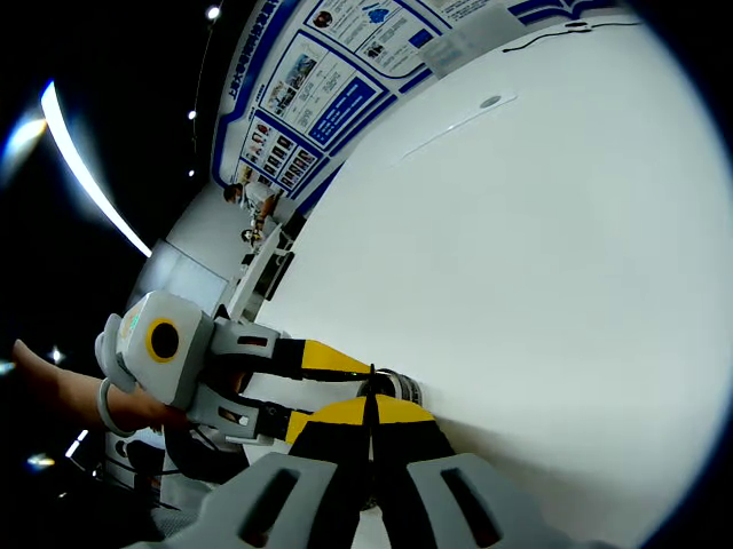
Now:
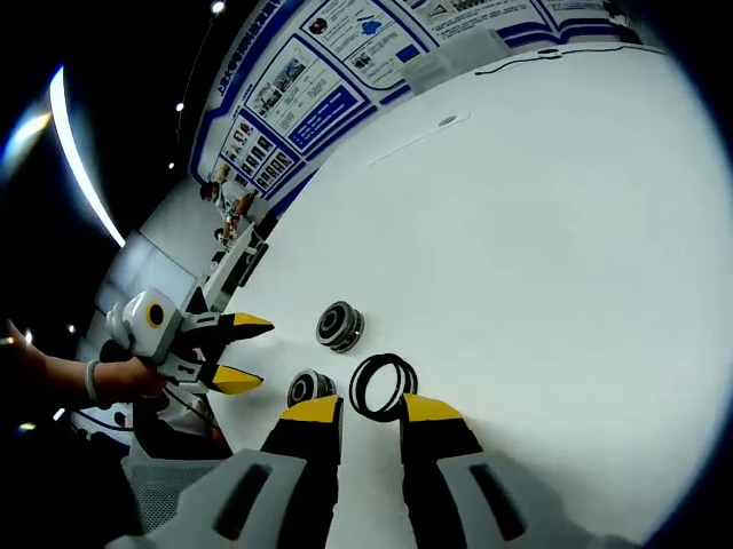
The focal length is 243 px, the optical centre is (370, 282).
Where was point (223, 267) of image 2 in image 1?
[253, 269]
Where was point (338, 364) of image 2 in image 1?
hidden
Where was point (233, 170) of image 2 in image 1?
[255, 172]
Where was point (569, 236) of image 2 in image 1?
[686, 292]
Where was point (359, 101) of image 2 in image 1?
[377, 91]
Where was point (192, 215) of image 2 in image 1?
[220, 219]
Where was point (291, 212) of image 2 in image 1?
[317, 214]
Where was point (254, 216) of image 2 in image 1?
[281, 217]
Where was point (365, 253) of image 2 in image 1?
[411, 284]
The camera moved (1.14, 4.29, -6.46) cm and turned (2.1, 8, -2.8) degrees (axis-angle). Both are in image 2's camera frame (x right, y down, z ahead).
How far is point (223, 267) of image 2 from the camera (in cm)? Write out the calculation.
Same point in image 1: (253, 269)
Lens distortion: too large to triangulate
Depth by eye ~ 184.3 cm
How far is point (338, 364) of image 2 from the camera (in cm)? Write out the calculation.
Same point in image 1: hidden, so can't triangulate
Depth by eye ~ 19.4 cm
